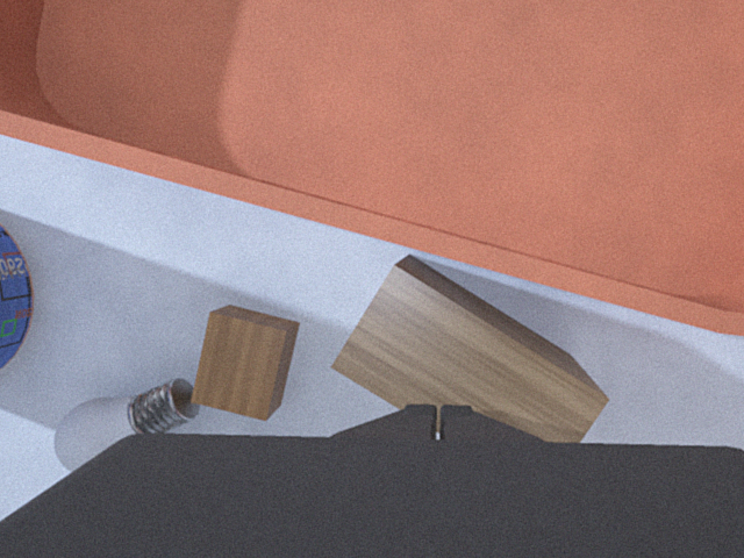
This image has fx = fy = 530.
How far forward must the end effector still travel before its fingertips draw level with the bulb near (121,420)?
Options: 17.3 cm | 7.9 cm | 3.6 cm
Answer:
3.6 cm
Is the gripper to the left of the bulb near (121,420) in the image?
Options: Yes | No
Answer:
No
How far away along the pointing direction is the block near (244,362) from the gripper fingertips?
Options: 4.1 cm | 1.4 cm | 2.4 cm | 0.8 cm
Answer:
4.1 cm
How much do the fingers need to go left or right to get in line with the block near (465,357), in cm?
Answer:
Right 0.8 cm.
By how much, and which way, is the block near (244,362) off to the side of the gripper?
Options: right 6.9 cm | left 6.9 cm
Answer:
left 6.9 cm
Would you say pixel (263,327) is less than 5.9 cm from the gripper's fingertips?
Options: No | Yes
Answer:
No
